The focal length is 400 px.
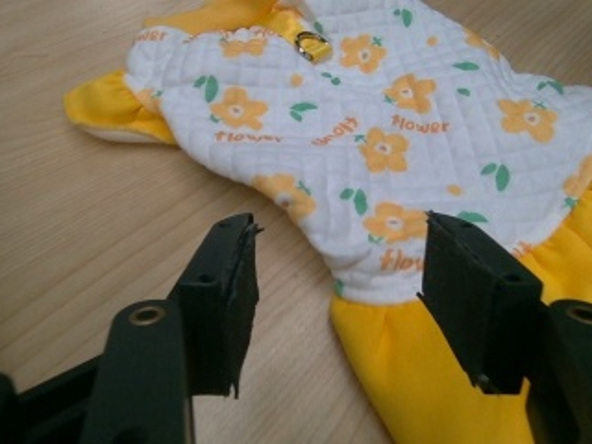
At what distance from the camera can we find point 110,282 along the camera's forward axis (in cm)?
17.0

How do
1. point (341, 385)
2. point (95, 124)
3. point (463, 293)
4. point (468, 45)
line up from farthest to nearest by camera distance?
point (468, 45) → point (95, 124) → point (341, 385) → point (463, 293)

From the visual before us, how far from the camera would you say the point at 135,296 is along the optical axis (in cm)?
16.6

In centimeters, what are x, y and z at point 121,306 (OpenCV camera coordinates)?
(-7.1, 3.4, 16.4)

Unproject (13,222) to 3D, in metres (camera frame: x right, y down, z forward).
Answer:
(-0.130, 0.000, 0.185)

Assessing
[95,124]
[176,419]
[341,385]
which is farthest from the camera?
[95,124]

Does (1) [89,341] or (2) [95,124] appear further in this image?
(2) [95,124]

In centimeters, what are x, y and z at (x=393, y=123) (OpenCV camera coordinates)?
(5.0, -5.1, 20.5)

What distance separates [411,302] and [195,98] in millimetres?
144

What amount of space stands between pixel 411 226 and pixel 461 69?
0.110 meters

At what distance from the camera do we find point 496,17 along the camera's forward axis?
0.283 meters

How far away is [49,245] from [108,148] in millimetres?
59

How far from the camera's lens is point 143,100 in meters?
0.212

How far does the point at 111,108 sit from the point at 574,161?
0.231 m

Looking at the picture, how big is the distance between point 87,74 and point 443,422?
25.9 cm

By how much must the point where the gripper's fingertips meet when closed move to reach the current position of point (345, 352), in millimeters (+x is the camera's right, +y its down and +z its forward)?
(8, 43, 41)

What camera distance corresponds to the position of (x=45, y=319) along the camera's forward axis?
0.161 m

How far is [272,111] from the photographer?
20.6 cm

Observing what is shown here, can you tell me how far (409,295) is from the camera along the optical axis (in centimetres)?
15.6

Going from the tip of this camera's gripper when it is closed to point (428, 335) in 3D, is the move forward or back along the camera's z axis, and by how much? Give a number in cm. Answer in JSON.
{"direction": "forward", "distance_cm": 2.7}

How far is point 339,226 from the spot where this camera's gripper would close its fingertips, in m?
0.051

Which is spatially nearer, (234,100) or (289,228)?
(289,228)

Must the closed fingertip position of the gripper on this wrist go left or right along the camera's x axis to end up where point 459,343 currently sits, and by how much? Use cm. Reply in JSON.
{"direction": "right", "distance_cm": 2.4}

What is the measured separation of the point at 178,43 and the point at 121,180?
0.283 feet

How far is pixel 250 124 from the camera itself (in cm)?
20.1

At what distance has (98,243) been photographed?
7.09 inches

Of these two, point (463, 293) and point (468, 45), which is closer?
point (463, 293)
